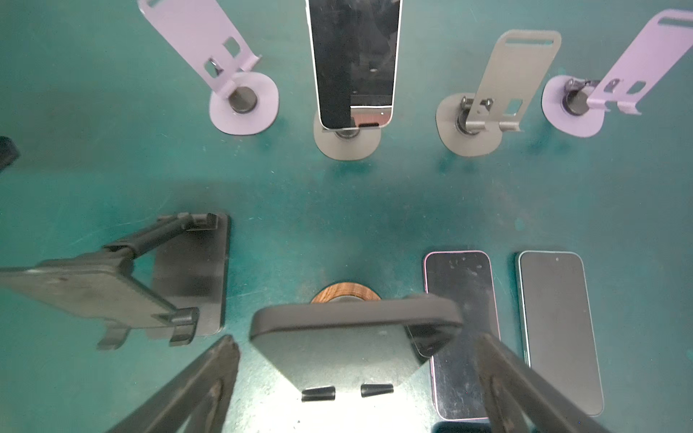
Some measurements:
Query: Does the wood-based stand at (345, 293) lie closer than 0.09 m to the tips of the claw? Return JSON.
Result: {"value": false}
